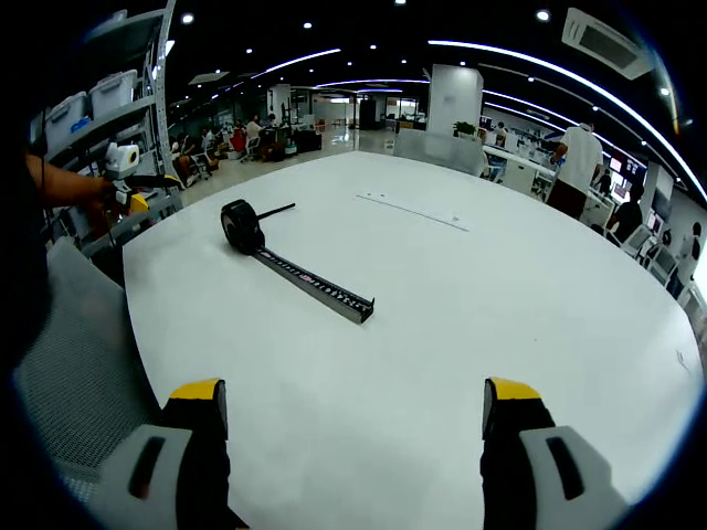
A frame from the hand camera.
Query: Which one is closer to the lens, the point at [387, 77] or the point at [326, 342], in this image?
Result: the point at [326, 342]
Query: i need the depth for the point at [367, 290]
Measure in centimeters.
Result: 31.5 cm
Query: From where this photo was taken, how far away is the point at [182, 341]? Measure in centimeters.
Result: 22.8 cm
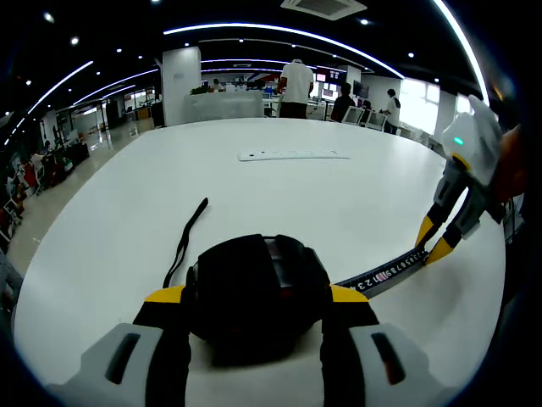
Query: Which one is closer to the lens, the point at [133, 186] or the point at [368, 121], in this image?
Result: the point at [133, 186]
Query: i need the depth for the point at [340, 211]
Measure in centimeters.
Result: 24.0 cm
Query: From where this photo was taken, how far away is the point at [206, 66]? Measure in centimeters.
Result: 447.4 cm
